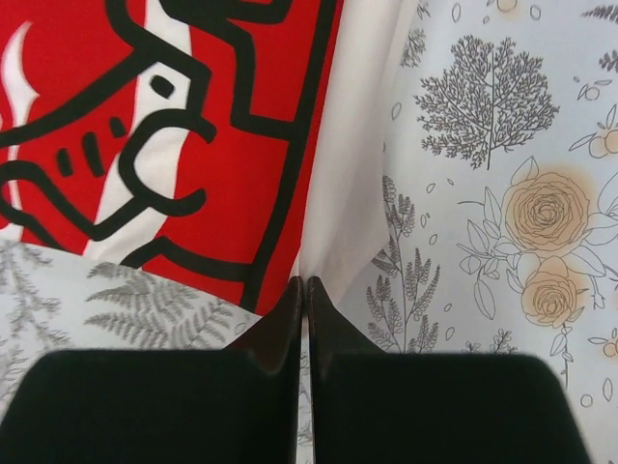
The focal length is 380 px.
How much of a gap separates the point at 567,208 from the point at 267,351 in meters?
0.167

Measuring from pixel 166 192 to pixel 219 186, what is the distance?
2.7cm

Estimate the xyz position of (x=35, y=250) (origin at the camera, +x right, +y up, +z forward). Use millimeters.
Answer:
(-146, -8, 200)

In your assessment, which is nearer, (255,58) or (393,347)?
(255,58)

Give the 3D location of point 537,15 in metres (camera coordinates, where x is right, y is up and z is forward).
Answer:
(0.103, 0.100, 0.170)

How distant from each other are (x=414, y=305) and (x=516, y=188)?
0.073m

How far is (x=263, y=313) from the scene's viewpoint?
0.625ft

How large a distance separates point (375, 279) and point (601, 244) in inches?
4.23

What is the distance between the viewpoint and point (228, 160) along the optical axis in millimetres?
176

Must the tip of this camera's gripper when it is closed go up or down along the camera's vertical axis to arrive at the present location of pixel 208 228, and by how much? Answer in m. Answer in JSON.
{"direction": "up", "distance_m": 0.023}

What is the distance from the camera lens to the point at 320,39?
16.4 centimetres

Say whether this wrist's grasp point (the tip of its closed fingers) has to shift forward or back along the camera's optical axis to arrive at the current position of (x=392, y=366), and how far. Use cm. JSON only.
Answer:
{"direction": "back", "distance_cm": 11.6}

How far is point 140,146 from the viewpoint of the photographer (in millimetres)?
179

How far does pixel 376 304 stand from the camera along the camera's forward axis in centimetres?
18.9

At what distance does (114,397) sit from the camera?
0.105 ft

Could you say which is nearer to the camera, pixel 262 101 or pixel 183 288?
pixel 262 101

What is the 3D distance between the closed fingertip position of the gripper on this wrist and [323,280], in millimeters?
14

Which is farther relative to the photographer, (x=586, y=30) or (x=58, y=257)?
(x=58, y=257)

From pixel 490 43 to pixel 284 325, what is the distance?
162mm

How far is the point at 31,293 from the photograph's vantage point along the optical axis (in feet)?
0.667

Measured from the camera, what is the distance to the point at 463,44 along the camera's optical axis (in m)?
0.174

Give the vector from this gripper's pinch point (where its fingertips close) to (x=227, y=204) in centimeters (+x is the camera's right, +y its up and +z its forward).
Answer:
(-3.7, 3.4, 3.0)

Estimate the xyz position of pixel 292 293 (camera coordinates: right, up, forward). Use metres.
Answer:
(-0.006, -0.019, 0.126)

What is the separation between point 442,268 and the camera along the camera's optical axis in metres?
0.184
